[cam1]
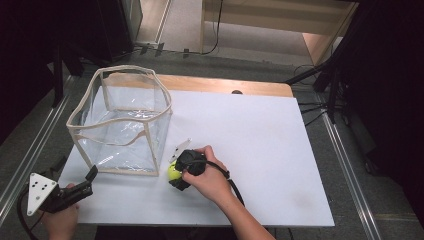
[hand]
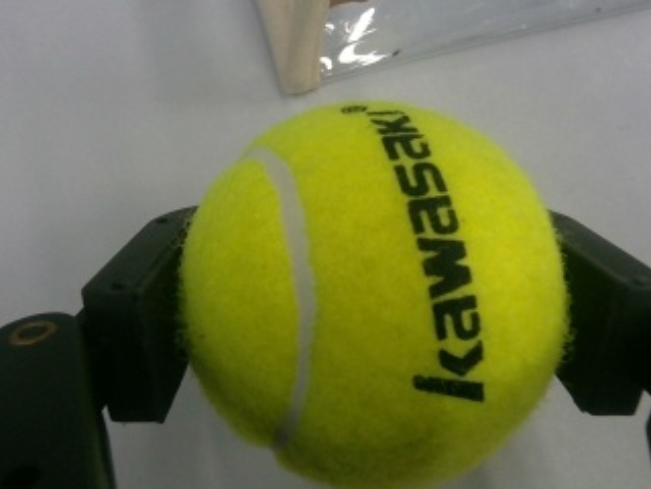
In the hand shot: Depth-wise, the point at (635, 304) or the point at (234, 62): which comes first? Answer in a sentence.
It looks like the point at (635, 304) is nearer.
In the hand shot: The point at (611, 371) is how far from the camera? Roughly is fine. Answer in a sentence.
That's 7 centimetres.
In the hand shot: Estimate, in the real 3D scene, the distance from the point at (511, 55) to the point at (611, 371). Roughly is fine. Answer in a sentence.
I'd say 10 centimetres.
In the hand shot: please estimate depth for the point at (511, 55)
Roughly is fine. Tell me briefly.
Around 13 centimetres.
